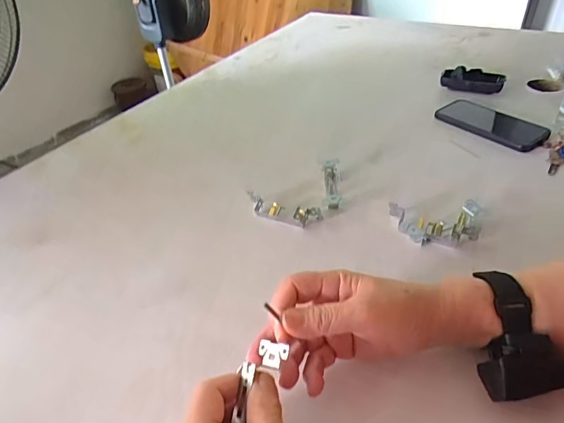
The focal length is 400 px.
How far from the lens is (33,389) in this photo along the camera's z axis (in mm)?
372

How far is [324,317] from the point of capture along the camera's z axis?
304 mm

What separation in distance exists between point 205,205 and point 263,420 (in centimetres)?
35.1

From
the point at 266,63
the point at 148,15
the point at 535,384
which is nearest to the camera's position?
the point at 535,384

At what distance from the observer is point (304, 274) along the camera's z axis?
1.103 ft

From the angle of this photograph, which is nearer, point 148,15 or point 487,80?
point 487,80

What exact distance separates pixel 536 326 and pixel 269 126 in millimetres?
699

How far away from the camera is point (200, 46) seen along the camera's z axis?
2.30 metres

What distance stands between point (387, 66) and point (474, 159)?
43.1 cm

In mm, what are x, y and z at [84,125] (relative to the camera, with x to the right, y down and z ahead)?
(-1224, -532, 2470)

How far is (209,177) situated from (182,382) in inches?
12.39

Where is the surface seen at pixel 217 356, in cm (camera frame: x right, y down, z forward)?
(-6.2, 14.0, 38.5)

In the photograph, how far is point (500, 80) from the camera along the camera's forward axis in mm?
777

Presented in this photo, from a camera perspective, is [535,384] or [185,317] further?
[185,317]

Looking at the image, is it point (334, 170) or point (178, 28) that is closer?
point (334, 170)

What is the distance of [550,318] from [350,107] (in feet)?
2.49

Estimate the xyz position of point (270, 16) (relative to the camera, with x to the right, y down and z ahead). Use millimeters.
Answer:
(-60, -995, 2038)

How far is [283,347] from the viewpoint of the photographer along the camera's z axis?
312 mm

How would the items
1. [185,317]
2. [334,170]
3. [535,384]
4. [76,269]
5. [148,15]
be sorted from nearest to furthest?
1. [535,384]
2. [185,317]
3. [76,269]
4. [334,170]
5. [148,15]

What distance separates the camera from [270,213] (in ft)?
1.74

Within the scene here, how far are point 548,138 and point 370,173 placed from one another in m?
0.29

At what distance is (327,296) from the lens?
0.33 m

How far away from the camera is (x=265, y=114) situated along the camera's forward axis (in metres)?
0.92
